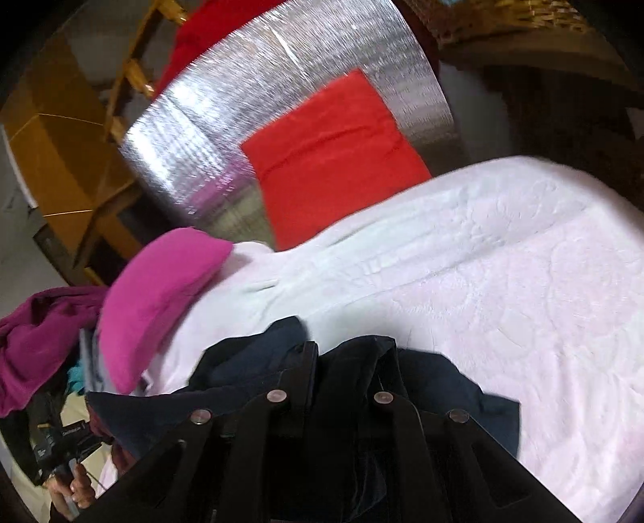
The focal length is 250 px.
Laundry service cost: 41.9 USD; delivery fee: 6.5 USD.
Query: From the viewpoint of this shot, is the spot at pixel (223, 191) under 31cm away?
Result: No.
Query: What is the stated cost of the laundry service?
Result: 41.9 USD
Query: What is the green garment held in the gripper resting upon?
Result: The garment at the gripper is dark navy rather than green, and it rests on a white quilted surface.
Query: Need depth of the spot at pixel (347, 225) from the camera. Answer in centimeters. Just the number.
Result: 44.6
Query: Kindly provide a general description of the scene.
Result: The photograph looks over a black gripper toward a dark garment lying on a white quilted surface that resembles a bed. Brightly coloured cushions and a shiny silver sheet lie beyond it, with wooden furniture in the background. A person's hand is partly visible near the lower left, beside a black device.
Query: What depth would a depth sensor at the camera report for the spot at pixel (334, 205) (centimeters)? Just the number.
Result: 50.3
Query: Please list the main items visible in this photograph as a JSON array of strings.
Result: ["dark garment", "black gripper", "white quilted bedding", "red cushion", "pink cushion", "silver reflective sheet", "wooden furniture", "magenta fabric", "hand"]
